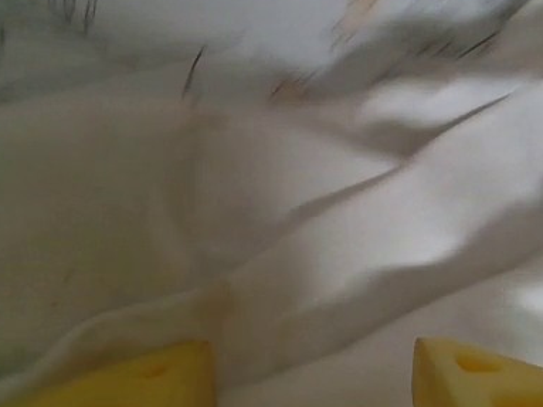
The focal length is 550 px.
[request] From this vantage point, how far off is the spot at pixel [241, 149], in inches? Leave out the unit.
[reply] 5.0
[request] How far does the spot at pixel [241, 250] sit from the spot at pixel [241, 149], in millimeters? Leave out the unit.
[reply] 23
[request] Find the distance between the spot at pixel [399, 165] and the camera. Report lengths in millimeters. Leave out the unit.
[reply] 149
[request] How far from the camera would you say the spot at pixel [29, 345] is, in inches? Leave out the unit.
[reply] 4.1
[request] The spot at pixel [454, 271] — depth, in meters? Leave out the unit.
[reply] 0.152
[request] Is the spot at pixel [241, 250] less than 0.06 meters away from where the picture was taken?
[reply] no
